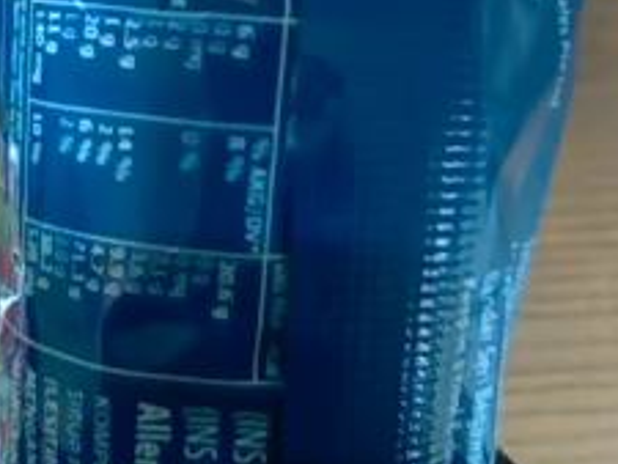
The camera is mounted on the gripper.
The z-distance from the camera to the blue packet at 276,155 is 0.060 m.
The 3D distance between the spot at pixel 487,383 and the blue packet at 276,155 comes to 0.024 m.
The distance from the spot at pixel 325,152 to the spot at pixel 223,325 is 0.014 m.
The estimated depth of the spot at pixel 487,383 from the camera is 0.068 m.
Judging by eye, the spot at pixel 561,314 is 0.196 m from the camera.
